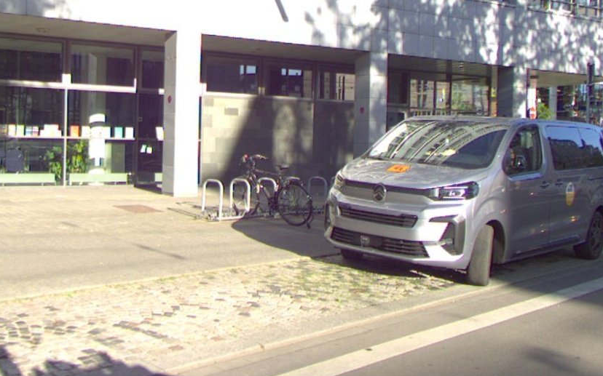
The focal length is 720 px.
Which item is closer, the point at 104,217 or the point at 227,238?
the point at 227,238

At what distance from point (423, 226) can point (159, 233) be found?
12.6ft

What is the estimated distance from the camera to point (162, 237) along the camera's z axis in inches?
391

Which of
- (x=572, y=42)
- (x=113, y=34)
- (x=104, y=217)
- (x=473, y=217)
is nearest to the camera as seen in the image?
(x=473, y=217)

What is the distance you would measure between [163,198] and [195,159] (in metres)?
1.59

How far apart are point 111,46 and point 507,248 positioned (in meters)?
13.7

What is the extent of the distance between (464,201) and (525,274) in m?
1.58

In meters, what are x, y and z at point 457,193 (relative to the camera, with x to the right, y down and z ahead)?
(1.67, 0.05, 8.57)

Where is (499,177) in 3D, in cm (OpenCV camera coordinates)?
(214, -13, 867)

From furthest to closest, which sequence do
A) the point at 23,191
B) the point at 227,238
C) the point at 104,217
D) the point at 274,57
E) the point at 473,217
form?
1. the point at 274,57
2. the point at 23,191
3. the point at 104,217
4. the point at 227,238
5. the point at 473,217

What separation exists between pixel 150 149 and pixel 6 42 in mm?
5979

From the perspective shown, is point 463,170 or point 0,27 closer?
point 463,170

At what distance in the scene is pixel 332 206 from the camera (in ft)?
30.0

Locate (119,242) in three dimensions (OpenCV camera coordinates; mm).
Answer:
(-2363, 698, 9240)

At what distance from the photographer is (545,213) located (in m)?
9.51

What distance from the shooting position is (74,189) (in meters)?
16.1

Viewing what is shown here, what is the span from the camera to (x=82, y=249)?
854cm

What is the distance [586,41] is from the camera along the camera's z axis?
1018 inches

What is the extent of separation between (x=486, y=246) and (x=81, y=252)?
14.8 ft

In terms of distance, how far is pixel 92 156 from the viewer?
20.2 metres

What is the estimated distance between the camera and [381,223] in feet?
27.8

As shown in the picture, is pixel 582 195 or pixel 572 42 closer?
pixel 582 195

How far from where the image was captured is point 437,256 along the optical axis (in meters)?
8.19
